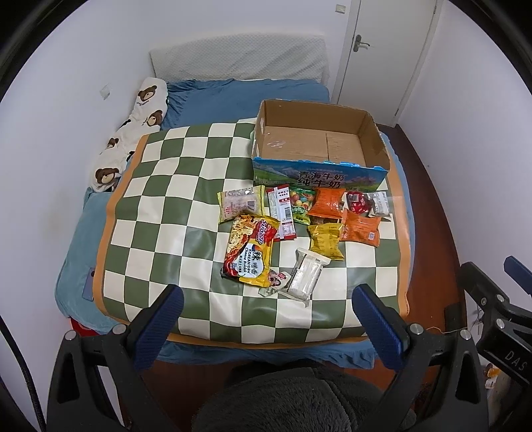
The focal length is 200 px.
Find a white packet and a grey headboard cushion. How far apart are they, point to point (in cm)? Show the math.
White packet: at (306, 274), depth ≈ 36.4 cm
Grey headboard cushion: at (239, 60), depth ≈ 114.2 cm
Offset in the image plane ≈ 135.5 cm
Depth offset = 114.2 - 36.4 = 77.8 cm
Total distance = √(offset in the image plane² + depth offset²) = √(135.5² + 77.8²) = 156.2 cm
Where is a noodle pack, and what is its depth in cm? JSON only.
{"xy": [251, 254], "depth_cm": 37.6}
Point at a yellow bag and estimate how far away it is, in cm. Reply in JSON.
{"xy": [324, 241], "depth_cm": 39.4}
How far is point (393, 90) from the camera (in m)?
1.357
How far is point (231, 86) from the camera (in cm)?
125.7
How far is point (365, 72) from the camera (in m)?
1.249
